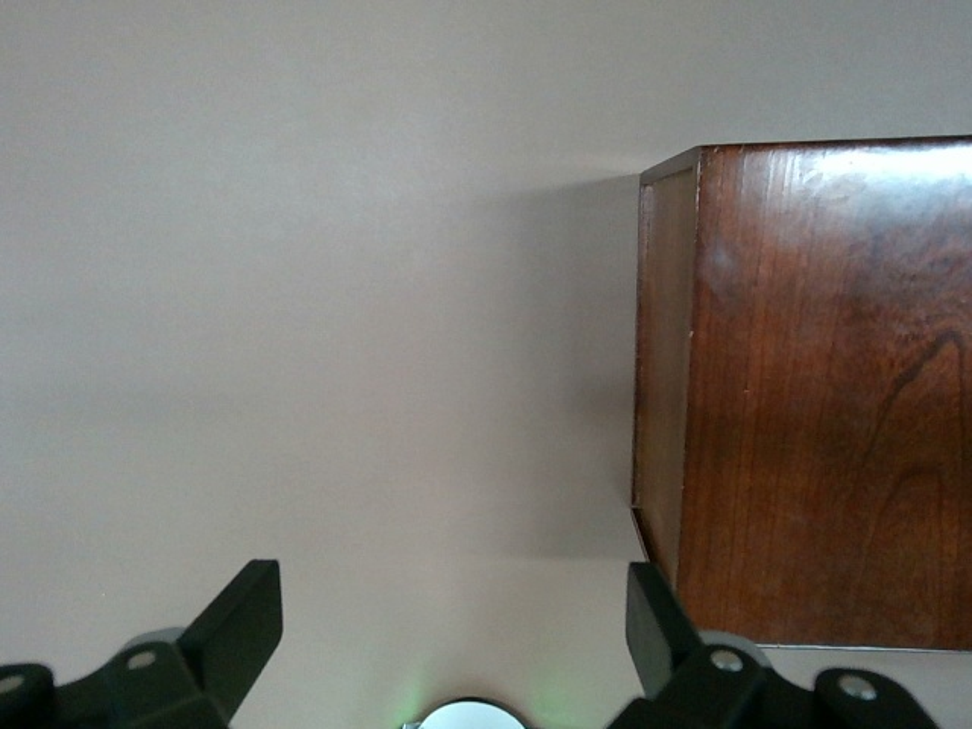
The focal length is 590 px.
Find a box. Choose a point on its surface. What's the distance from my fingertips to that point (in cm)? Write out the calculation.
Where the fingertips would meet: pixel (453, 593), depth ≈ 16.4 cm
Box: pixel (820, 378), depth ≈ 37.3 cm
Forward = object depth - fingertip depth = 37.3 - 16.4 = 20.9 cm
Right of the fingertips ≈ 22.1 cm
Down from the fingertips ≈ -5.7 cm
Distance = sqrt(forward^2 + right^2 + down^2) = sqrt(20.9^2 + 22.1^2 + (-5.7)^2) = 30.9 cm
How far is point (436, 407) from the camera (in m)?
0.624
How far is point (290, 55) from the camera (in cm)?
55.2
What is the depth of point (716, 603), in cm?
41.7
